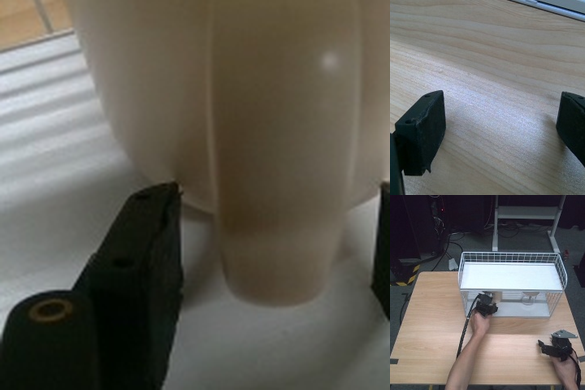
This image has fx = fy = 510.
Question: Depth order question: does point (x=61, y=314) come after point (x=324, y=300) going away from the camera?
Answer: No

Question: Is distance camera to point (x=84, y=219) smaller than 0.2 meters?
Answer: Yes

Question: Find the depth of point (x=191, y=358). (Unit: metres) No need to be exact. Tell me briefly.
Answer: Measured from the camera, point (x=191, y=358) is 0.11 meters away.

Question: Less than 0.07 meters from the camera: is that where point (x=198, y=303) is?
Answer: No

Question: Can you tell me whether point (x=86, y=130) or point (x=300, y=361) is closer to the camera? Tell me briefly.
Answer: Of point (x=86, y=130) and point (x=300, y=361), the lower depth value goes to point (x=300, y=361).

Question: Now find how far point (x=86, y=130) is from point (x=300, y=361). (Unit: metres) No need to be exact. Tell me briefly.
Answer: Measured in 3D, the distance from point (x=300, y=361) to point (x=86, y=130) is 0.08 meters.

Question: Report the point-to-point distance between point (x=198, y=303) and point (x=84, y=219). (Unit: metres) No need to be exact. Tell me briefly.
Answer: Measured point to point, point (x=198, y=303) and point (x=84, y=219) are 0.04 meters apart.

Question: Please estimate how far point (x=324, y=300) lies from point (x=61, y=314). (Unit: metres) No need to be exact. Tell me briefly.
Answer: A string stretched from point (x=324, y=300) to point (x=61, y=314) would measure 0.06 meters.

